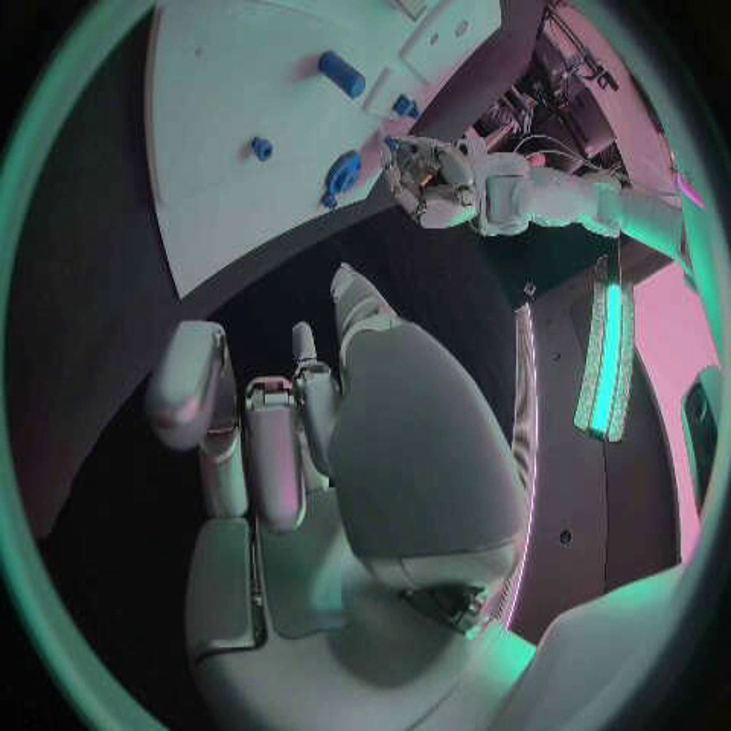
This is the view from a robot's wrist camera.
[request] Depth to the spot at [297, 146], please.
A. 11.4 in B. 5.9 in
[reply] B
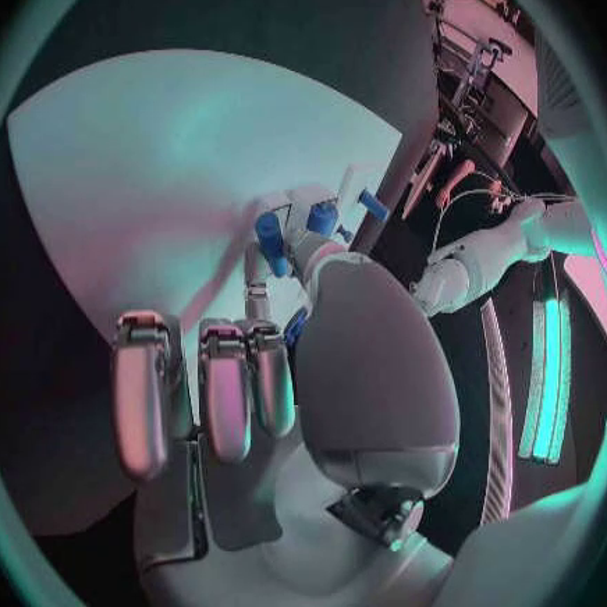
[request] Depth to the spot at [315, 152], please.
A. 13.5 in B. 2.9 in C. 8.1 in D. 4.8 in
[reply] D
